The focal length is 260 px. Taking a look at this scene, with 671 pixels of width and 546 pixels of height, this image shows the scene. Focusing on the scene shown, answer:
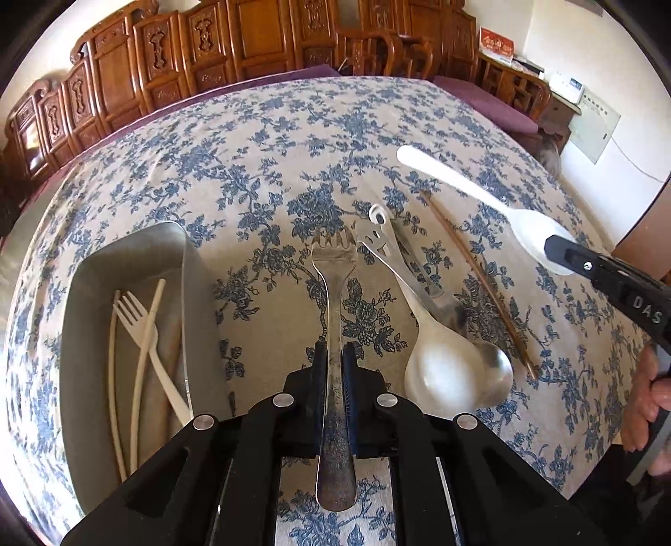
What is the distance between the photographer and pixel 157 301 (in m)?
0.167

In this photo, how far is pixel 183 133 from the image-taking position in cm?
33.0

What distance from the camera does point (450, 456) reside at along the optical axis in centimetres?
6.1

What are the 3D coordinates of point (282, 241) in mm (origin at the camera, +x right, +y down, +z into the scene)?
(-43, -37, 208)

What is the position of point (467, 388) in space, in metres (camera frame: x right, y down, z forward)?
(0.076, 0.059, 0.126)

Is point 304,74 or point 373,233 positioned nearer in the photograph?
point 373,233

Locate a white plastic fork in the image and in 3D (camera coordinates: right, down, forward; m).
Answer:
(139,326), at (-0.151, 0.031, 0.156)

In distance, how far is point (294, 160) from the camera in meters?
0.266

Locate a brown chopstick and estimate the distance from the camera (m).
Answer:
[482, 276], 0.192 m

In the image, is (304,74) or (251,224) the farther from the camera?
(304,74)

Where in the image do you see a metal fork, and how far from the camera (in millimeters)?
[334, 269], 154 millimeters

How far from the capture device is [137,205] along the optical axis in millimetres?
238

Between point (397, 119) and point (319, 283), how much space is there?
32.0 centimetres

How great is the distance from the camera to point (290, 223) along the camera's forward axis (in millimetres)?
218

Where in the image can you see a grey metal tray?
[84,294]

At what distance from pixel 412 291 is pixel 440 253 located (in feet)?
0.185

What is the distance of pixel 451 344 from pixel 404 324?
4.1cm

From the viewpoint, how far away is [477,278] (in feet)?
0.639

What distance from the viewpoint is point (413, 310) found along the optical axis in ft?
0.556

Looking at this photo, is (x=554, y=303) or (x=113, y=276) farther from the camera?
(x=554, y=303)

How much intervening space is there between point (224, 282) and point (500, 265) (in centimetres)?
23.8
